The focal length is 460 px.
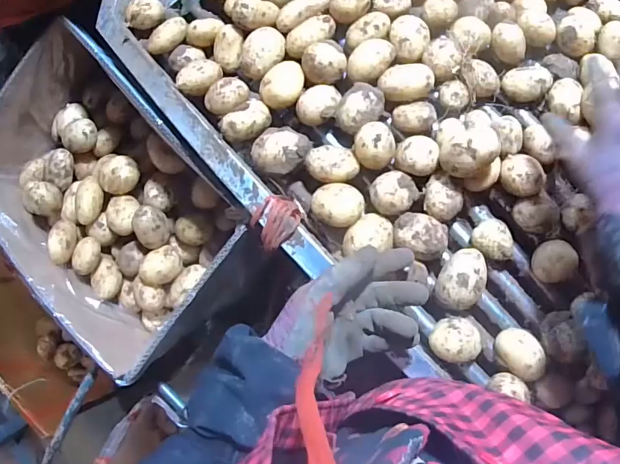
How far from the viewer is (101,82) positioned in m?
0.616

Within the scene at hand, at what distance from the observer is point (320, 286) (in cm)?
36.0

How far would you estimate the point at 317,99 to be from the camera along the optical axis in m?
0.470

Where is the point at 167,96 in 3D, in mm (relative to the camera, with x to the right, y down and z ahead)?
(-164, -150, 476)

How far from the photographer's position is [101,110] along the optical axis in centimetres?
62.6

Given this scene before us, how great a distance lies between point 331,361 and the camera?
0.381 m

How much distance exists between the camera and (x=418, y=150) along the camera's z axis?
0.442m

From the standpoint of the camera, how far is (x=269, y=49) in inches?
19.04

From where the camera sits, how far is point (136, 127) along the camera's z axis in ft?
2.104

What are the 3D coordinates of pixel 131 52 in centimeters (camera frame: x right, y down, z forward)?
(-22.4, -21.4, 49.1)

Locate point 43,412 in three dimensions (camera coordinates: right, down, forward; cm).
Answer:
(-74.5, 42.4, 100.8)

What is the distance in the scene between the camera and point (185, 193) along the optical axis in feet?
2.007
